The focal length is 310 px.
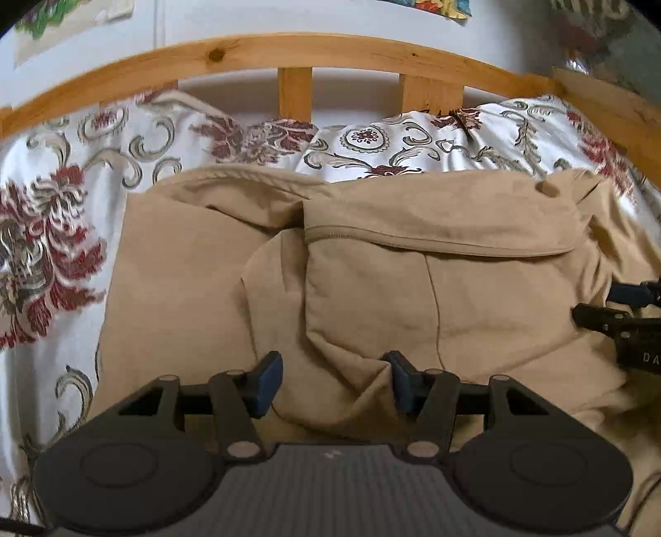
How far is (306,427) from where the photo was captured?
13.6 centimetres

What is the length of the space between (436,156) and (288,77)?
0.235 meters

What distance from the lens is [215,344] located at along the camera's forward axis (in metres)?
0.156

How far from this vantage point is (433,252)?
0.174 metres

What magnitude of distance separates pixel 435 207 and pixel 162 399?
186mm

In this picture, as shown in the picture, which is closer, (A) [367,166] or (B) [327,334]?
(B) [327,334]

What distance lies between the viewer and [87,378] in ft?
0.464

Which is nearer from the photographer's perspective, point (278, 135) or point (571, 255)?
point (571, 255)

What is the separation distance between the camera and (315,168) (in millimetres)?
302

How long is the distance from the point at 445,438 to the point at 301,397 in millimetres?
92

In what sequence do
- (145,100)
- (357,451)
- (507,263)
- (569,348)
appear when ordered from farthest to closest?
(145,100) → (507,263) → (569,348) → (357,451)

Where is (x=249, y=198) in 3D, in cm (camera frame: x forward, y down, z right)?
(21.7, -6.6, -6.2)

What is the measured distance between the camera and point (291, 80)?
0.363 m

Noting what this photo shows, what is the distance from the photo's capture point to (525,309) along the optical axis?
0.155 m

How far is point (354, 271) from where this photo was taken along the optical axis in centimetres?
16.4

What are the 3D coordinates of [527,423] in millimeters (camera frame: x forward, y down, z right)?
(61, 35, 50)

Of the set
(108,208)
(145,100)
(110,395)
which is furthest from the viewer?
(145,100)

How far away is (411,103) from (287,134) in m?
0.223

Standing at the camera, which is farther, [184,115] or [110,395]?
[184,115]

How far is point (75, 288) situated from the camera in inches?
6.92

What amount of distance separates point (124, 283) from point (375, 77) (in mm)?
448

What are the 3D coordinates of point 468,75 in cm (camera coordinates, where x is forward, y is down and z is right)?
(40.1, -36.6, 23.4)

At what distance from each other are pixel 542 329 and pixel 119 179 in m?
0.374
